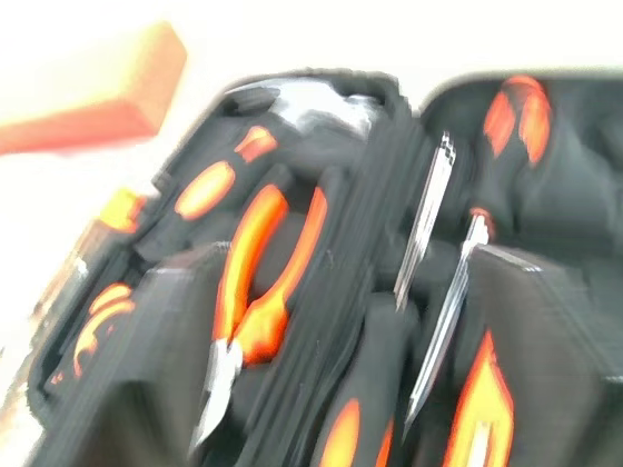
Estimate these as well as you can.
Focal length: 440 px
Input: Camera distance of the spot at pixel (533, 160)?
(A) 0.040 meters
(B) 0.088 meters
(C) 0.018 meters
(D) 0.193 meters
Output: (D)
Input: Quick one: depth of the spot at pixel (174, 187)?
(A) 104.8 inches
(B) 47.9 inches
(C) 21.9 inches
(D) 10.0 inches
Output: (D)
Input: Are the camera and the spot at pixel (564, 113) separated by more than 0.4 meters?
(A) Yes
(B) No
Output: (B)
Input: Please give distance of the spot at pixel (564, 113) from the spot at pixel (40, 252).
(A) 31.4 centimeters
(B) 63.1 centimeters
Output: (A)
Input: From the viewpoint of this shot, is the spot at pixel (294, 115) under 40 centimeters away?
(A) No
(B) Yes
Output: (B)
